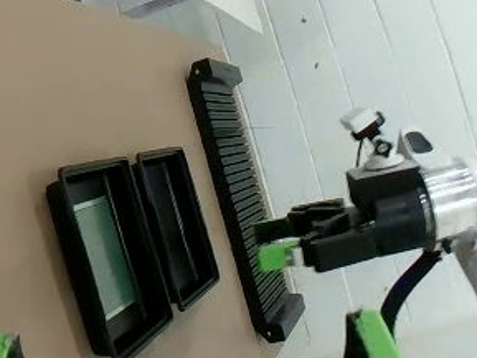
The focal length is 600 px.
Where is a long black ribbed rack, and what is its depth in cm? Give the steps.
Location: (276, 307)
Opposite edges: (208, 60), (284, 338)
Apparent size = √((284 - 208)² + (338 - 60)²) = 288 px
Actual size ≈ 46.6 cm
Depth = focal length · actual size / apparent size = 600 · 46.6 / 288 = 97.1 cm
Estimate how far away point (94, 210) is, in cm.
60.0
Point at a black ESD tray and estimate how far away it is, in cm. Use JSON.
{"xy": [184, 225], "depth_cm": 78.2}
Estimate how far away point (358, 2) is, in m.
1.975
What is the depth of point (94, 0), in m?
2.434
